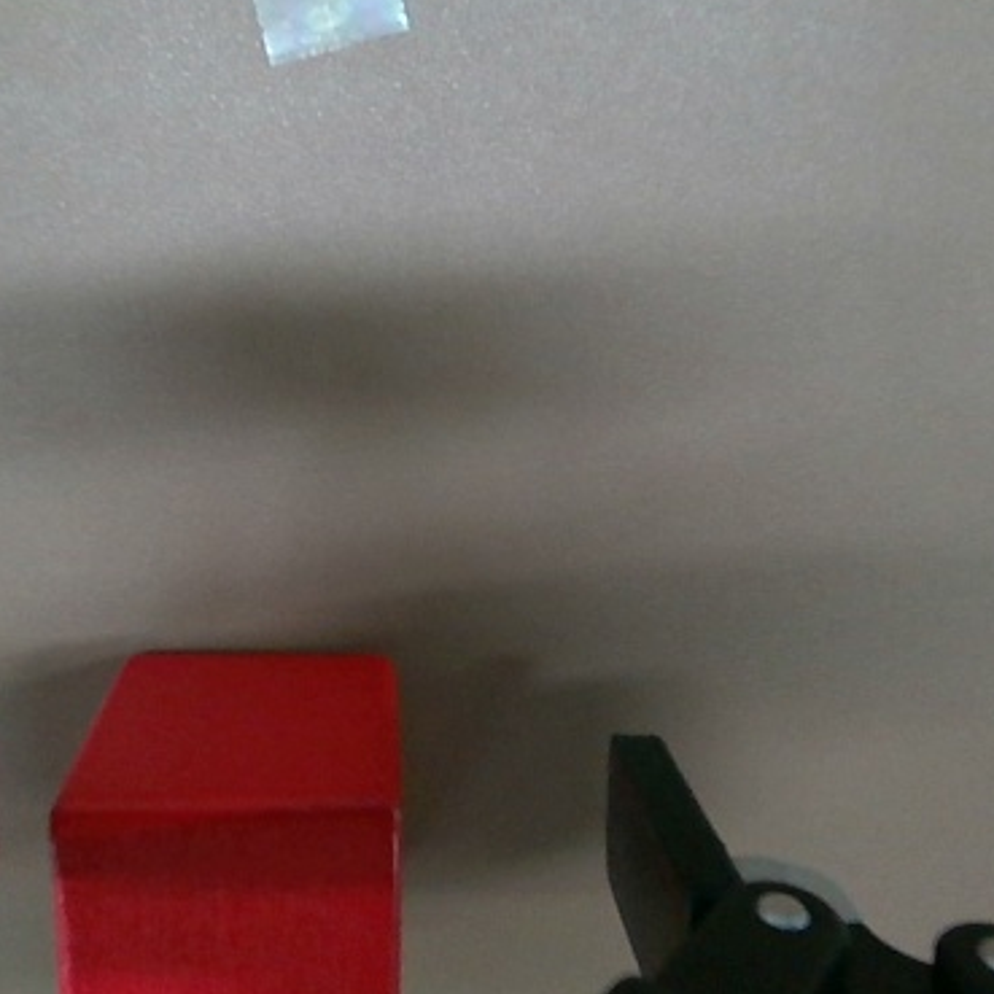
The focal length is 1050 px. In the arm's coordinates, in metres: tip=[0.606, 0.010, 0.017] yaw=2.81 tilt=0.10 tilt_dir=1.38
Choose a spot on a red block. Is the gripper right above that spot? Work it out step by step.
Red block: at (227, 825)
Where the gripper would land: (303, 759)
Offset right in the image ≈ -0.009 m
Offset up in the image ≈ 0.002 m
Image right, in the arm's axes = (cos(yaw), sin(yaw)) = (cos(2.81), sin(2.81)) = (-0.946, 0.326)
Image up, in the arm's axes = (-sin(yaw), cos(yaw)) = (-0.326, -0.946)
Move = offset right × image right + offset up × image up = -0.009 × (-0.946, 0.326) + 0.002 × (-0.326, -0.946) = (0.008, -0.005) m
Target = tip + move = (0.606, 0.010) + (0.008, -0.005) = (0.614, 0.005) m
Distance to move = √(0.008² + (-0.005)²) = 0.009 m
Lined up (within 0.02 m)? 0.009 < 0.02, so yes
